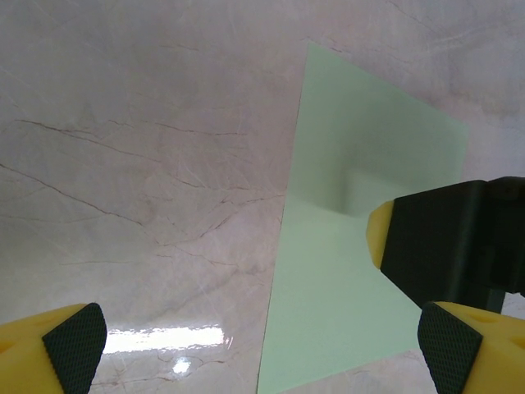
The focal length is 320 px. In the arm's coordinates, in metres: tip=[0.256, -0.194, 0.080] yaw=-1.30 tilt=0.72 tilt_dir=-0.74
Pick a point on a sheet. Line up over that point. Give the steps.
Sheet: pixel (344, 287)
Going straight down, the gripper lands at: (175, 267)
Offset right in the image ≈ 0.113 m
Offset up in the image ≈ -0.035 m
Image right, in the arm's axes = (cos(yaw), sin(yaw)) = (cos(-1.30), sin(-1.30)) = (0.267, -0.964)
Image up, in the arm's axes = (-sin(yaw), cos(yaw)) = (0.964, 0.267)
Move = offset right · image right + offset up · image up = 0.113 · (0.267, -0.964) + (-0.035) · (0.964, 0.267) = (-0.004, -0.118) m
New position = tip + move = (0.256, -0.194) + (-0.004, -0.118) = (0.252, -0.312) m
Distance to move = √((-0.004)² + (-0.118)²) = 0.118 m
Lined up to begin with (within 0.02 m)? 0.118 ≥ 0.02, so no
